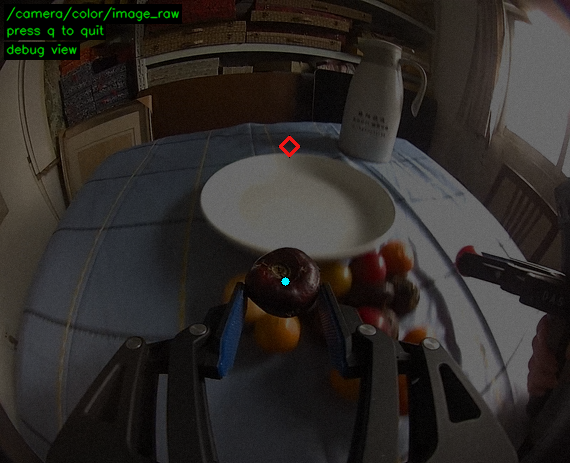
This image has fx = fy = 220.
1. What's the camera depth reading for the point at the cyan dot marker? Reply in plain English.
Roughly 0.113 m.
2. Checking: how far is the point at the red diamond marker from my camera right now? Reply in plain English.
Approximately 0.488 m.
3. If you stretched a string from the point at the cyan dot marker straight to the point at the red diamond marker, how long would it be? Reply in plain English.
Roughly 0.440 m.
